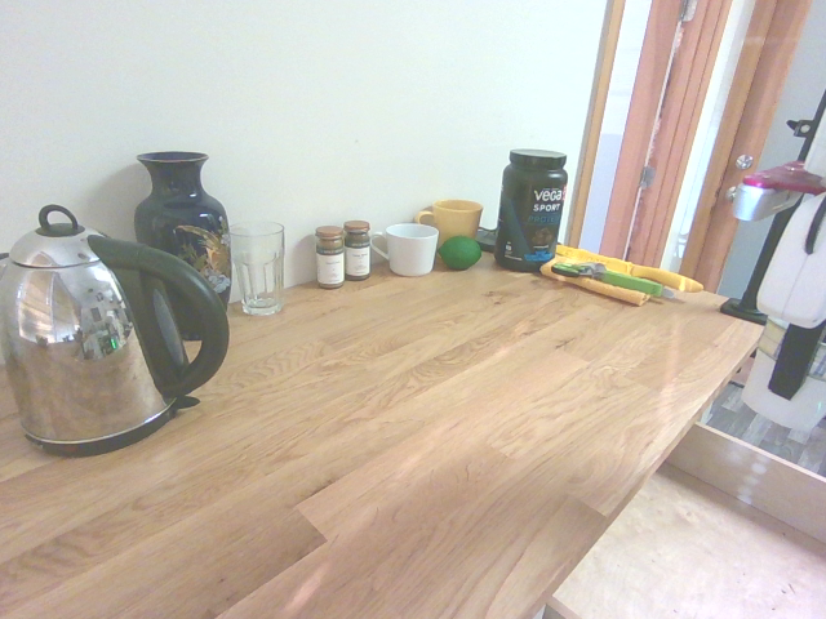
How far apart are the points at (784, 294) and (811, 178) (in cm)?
9.3
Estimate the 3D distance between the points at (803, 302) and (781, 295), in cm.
1.2
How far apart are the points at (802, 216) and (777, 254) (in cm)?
2.6
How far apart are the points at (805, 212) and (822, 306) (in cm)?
5.8
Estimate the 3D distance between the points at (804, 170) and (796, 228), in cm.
7.9
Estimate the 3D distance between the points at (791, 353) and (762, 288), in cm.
11.7
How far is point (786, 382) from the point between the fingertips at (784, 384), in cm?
1.1
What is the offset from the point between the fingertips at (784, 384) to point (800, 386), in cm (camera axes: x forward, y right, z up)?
-1.4, 0.3, 0.1
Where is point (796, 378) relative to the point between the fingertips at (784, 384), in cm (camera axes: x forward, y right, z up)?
-1.8, -0.3, 0.8
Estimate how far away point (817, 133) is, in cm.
33.9
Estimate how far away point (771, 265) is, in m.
0.317
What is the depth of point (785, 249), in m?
0.310
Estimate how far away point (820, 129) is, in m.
0.336
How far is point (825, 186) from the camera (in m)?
0.345
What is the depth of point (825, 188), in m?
0.345
